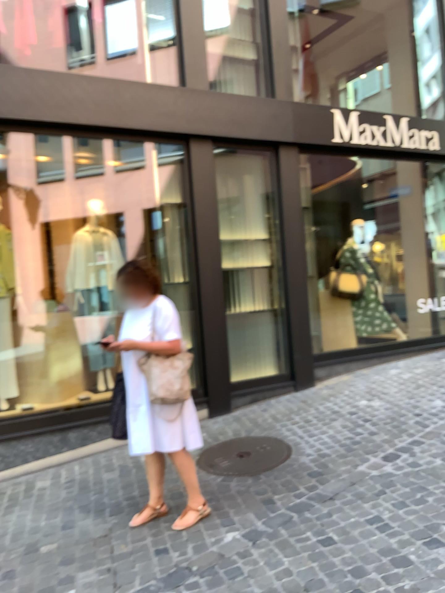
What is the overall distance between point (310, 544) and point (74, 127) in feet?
12.4

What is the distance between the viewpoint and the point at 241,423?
460 centimetres

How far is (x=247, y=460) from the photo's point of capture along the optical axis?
3.77 meters

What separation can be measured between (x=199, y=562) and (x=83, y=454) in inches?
79.5

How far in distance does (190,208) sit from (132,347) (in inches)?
93.5

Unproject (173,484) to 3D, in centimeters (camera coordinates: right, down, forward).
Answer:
(-34, 130, 343)

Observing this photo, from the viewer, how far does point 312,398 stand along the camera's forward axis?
16.4ft

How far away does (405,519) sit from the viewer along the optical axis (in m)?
2.62

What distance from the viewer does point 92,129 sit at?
453cm

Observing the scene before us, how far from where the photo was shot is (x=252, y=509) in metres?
3.03

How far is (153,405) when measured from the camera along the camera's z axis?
9.50 feet

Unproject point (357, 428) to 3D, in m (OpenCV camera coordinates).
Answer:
(1.09, 1.09, 4.09)

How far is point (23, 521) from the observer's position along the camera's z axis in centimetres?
330

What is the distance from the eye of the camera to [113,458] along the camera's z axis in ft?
13.5

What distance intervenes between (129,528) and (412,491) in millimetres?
1674

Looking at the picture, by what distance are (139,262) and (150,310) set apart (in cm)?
35

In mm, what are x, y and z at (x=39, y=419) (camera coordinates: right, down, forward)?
(-1548, 1048, 4223)
